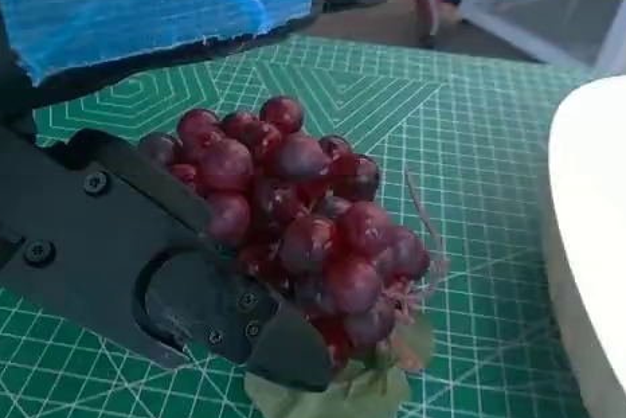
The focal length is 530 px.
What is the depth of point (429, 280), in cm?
22.1
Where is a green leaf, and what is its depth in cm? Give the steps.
Position in the image: (359, 406)
Endpoints: (259, 408), (401, 402)
Size in pixels = √((401 - 259)² + (408 - 402)²) = 142 px
Physical size ≈ 4.8 cm
Distance from the camera = focal length · physical size / size in pixels = 530 · 4.8 / 142 = 17.9 cm
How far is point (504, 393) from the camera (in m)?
0.18
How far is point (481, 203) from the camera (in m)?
0.26
